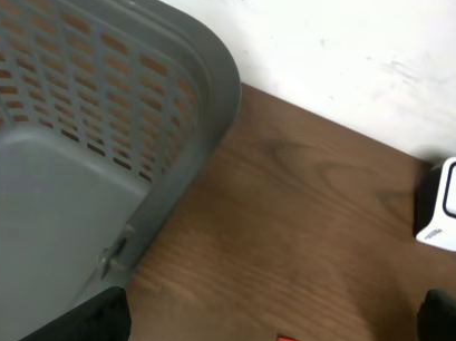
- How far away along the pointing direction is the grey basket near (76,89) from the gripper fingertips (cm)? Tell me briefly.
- Around 31 centimetres forward.
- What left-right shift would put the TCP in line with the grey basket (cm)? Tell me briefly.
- Around 21 centimetres to the left.
